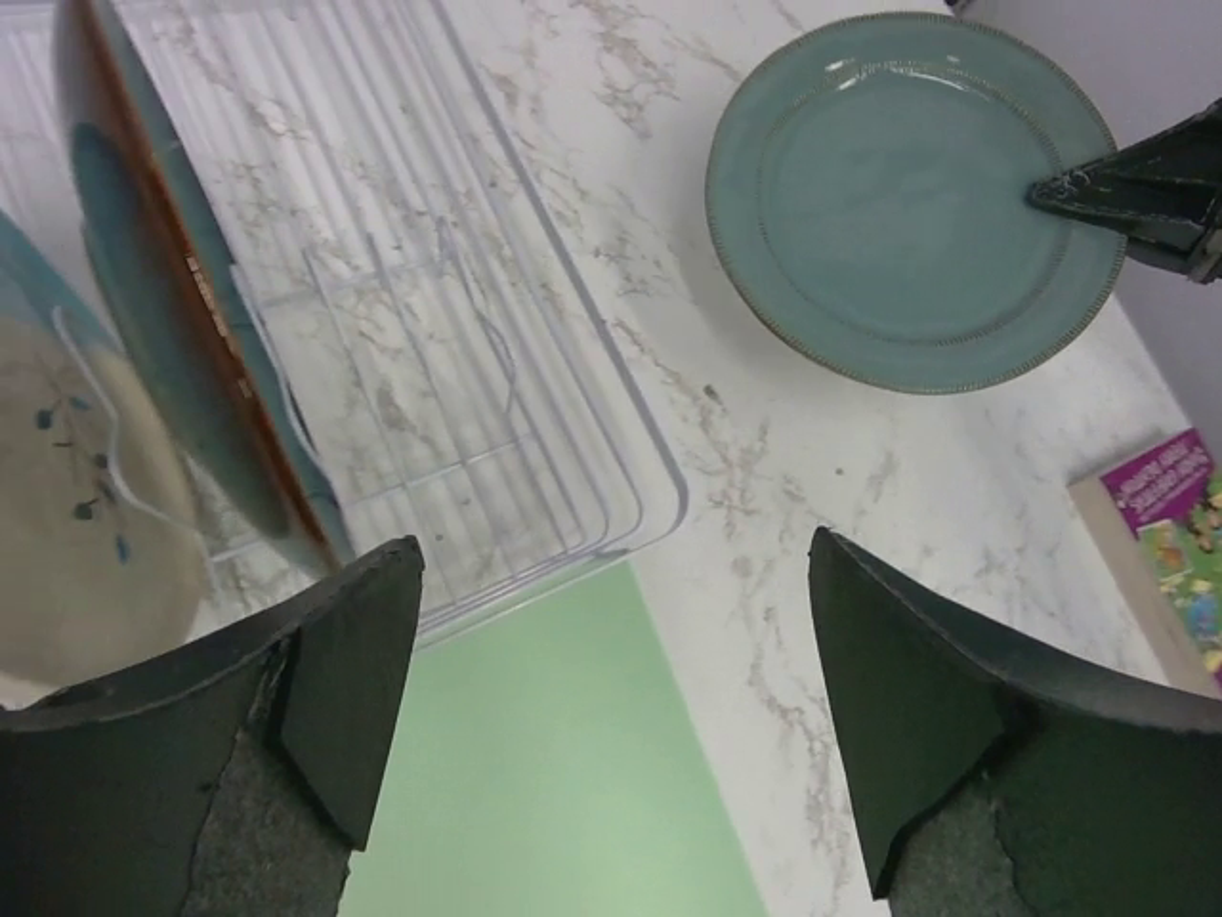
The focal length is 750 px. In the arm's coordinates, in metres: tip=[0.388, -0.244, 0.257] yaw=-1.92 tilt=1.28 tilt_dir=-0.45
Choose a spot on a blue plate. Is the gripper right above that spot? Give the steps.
Blue plate: pixel (881, 148)
Going straight down, the gripper lands at: (460, 675)
Error right in the picture ≈ 0.190 m
Error up in the picture ≈ 0.273 m
Picture right, in the arm's axes = (cos(yaw), sin(yaw)) = (cos(-1.92), sin(-1.92)) = (-0.342, -0.940)
Picture up, in the arm's axes = (-sin(yaw), cos(yaw)) = (0.940, -0.342)
Move = error right × picture right + error up × picture up = 0.190 × (-0.342, -0.940) + 0.273 × (0.940, -0.342) = (0.192, -0.272) m
Goal = tip + move = (0.388, -0.244) + (0.192, -0.272) = (0.580, -0.516) m
Distance to move = √(0.192² + (-0.272)²) = 0.333 m
Lined up (within 0.02 m)? 0.333 ≥ 0.02, so no
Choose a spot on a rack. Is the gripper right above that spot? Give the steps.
Rack: pixel (482, 425)
Going straight down, the gripper lands at: (460, 675)
Error right in the picture ≈ 0.001 m
Error up in the picture ≈ 0.130 m
Picture right, in the arm's axes = (cos(yaw), sin(yaw)) = (cos(-1.92), sin(-1.92)) = (-0.342, -0.940)
Picture up, in the arm's axes = (-sin(yaw), cos(yaw)) = (0.940, -0.342)
Move = error right × picture right + error up × picture up = 0.001 × (-0.342, -0.940) + 0.130 × (0.940, -0.342) = (0.122, -0.045) m
Goal = tip + move = (0.388, -0.244) + (0.122, -0.045) = (0.510, -0.289) m
Distance to move = √(0.122² + (-0.045)²) = 0.130 m
Lined up (within 0.02 m)? 0.130 ≥ 0.02, so no
